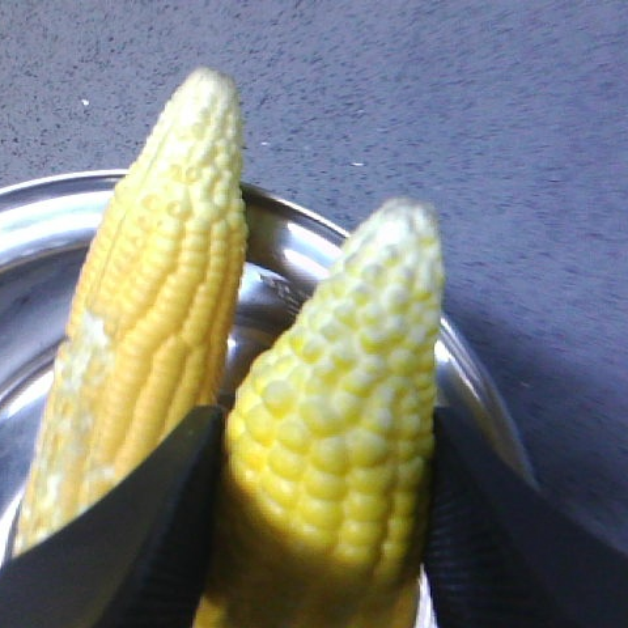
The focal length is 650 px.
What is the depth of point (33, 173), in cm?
36.5
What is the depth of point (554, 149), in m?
0.352
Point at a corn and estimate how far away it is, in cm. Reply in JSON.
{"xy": [322, 503], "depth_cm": 10.2}
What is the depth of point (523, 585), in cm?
6.8
